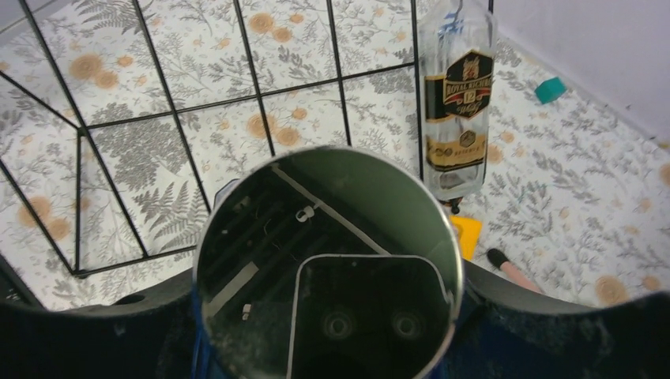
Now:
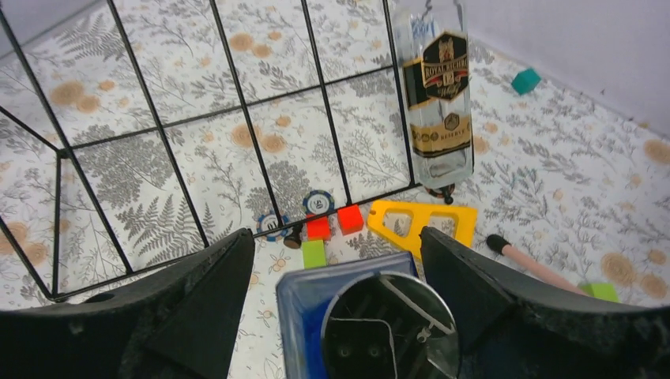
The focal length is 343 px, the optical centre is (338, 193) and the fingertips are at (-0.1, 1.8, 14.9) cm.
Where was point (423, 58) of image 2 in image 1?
[446, 75]
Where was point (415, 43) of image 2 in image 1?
[440, 57]
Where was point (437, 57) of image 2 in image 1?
[460, 75]
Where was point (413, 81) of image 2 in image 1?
[433, 96]
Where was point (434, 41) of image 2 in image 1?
[460, 59]
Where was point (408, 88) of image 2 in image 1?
[427, 100]
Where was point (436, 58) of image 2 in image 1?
[459, 77]
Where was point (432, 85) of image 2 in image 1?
[452, 102]
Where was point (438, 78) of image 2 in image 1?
[459, 96]
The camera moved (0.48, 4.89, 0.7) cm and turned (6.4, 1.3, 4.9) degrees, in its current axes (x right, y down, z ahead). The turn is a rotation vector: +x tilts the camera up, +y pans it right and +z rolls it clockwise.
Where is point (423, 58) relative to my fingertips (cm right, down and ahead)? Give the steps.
Match in image 1: (446, 75)
Lens distortion: small
Without the rotation = (446, 75) rotated by (-6.4, -1.3, -4.9) degrees = (426, 109)
Shift in y = 109 - 58 = 51 px
Pixels from centre = 109 - 193 = -84 px
Depth = (focal length * move down - pixels from centre * move ahead) / shift = (343 * 4.89 - (-84) * 0.7) / 51 = (1677.27 - (-58.8)) / 51 = 1736.07 / 51 = 34.0 cm
Right of the camera: about 8.5 cm
Down from the camera: about -13.6 cm
Offset = (right, down, depth) - fingertips = (8.5, -13.6, 34.0) - (-0.1, 1.8, 14.9) = (8.6, -15.4, 19.1) cm
Between the fingers? no
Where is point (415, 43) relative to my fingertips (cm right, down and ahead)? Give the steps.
Match in image 1: (440, 57)
Lens distortion: small
Without the rotation = (440, 57) rotated by (-6.4, -1.3, -4.9) degrees = (418, 93)
Shift in y = 93 - 43 = 50 px
Pixels from centre = 93 - 193 = -100 px
Depth = (focal length * move down - pixels from centre * move ahead) / shift = (343 * 4.89 - (-100) * 0.7) / 50 = (1677.27 - (-70)) / 50 = 1747.27 / 50 = 34.9 cm
Right of the camera: about 7.9 cm
Down from the camera: about -15.5 cm
Offset = (right, down, depth) - fingertips = (7.9, -15.5, 34.9) - (-0.1, 1.8, 14.9) = (8.0, -17.3, 20.0) cm
Between the fingers? no
